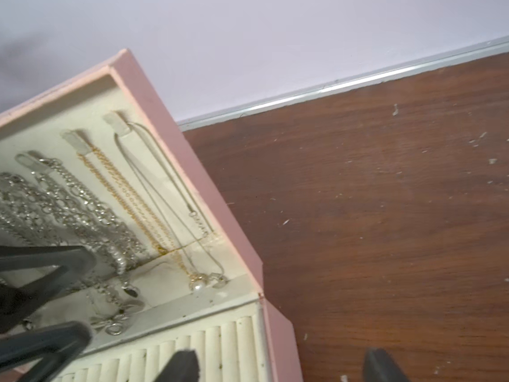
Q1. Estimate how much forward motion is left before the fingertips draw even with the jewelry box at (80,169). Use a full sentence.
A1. Along the tool axis, the jewelry box at (80,169) sits beyond the tool tip by 0.100 m.

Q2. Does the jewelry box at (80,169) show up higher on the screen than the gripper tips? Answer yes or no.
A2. Yes.

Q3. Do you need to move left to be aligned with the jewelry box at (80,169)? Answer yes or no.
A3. yes

